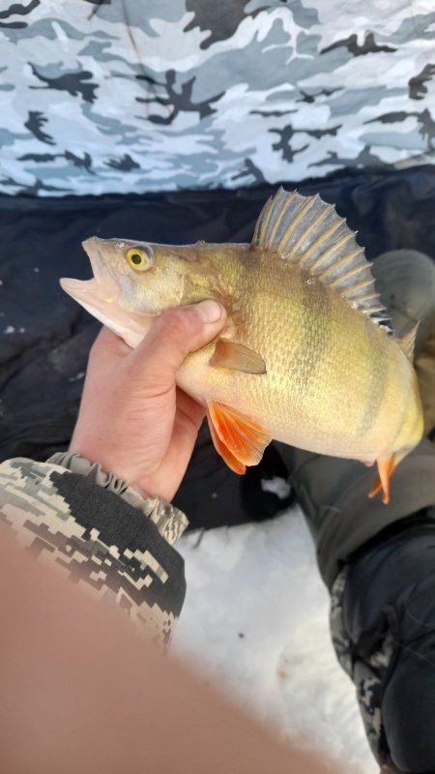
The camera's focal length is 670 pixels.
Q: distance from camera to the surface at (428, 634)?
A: 47.7 cm
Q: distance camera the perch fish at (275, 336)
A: 41.9 cm
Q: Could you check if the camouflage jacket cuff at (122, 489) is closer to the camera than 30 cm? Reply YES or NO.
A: NO
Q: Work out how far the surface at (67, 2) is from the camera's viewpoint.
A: 54.8 cm
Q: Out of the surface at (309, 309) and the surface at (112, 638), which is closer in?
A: The surface at (112, 638)
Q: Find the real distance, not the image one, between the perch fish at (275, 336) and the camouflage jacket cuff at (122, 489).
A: 14.3 cm
